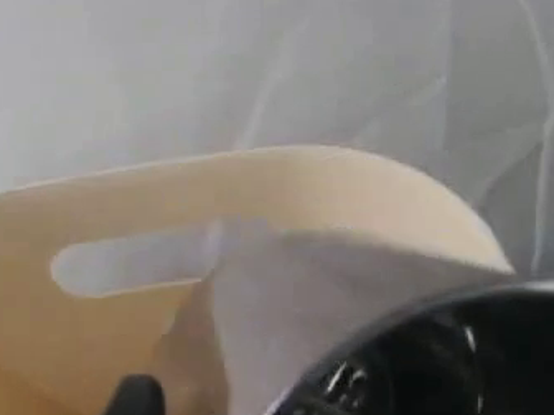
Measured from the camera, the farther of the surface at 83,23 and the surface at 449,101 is the surface at 449,101.
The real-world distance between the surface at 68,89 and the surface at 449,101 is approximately 151 millimetres.
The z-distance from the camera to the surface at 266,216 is 253 millimetres.
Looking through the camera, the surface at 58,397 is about 301 millimetres away.
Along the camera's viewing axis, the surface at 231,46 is 304 millimetres out.
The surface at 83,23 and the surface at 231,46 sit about 55 millimetres from each other.
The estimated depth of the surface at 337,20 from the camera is 305 millimetres.
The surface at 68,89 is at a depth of 304 millimetres.
